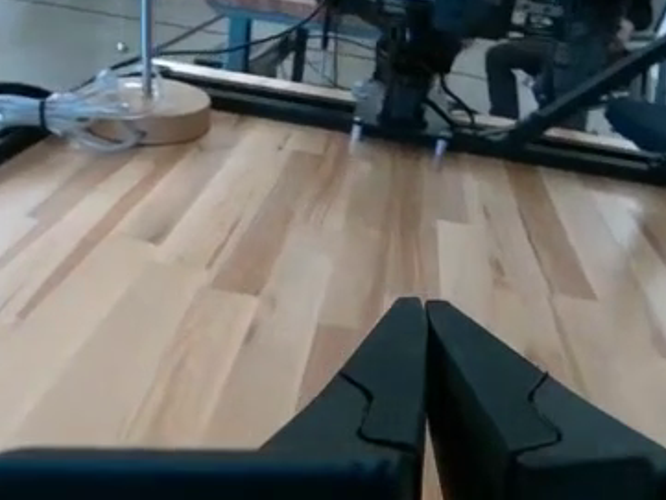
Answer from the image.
Prompt: Work out how far the spot at 500,414 is from the camera's viewpoint.
A. 6.5 cm B. 1.0 cm C. 1.9 cm D. 3.5 cm
Response: A. 6.5 cm

Prompt: Looking at this photo, what's the depth of the spot at 441,218?
A. 85.9 cm B. 139.8 cm C. 52.8 cm D. 227.7 cm
Response: C. 52.8 cm

Prompt: Does the spot at 333,198 lie farther from the camera than the spot at 179,467?
A. No B. Yes
Response: B. Yes

Prompt: Tell me the distance from the viewpoint to the spot at 552,342.
A. 57.4 cm B. 39.9 cm C. 118.8 cm D. 82.6 cm
Response: B. 39.9 cm

Prompt: Along the viewing direction, how far away is the spot at 312,214?
A. 24.8 cm B. 35.5 cm C. 50.9 cm D. 72.8 cm
Response: C. 50.9 cm

Prompt: Tell me how far into the scene the spot at 425,61 sits, measured from the camera.
A. 67.0 cm B. 35.4 cm
Response: A. 67.0 cm

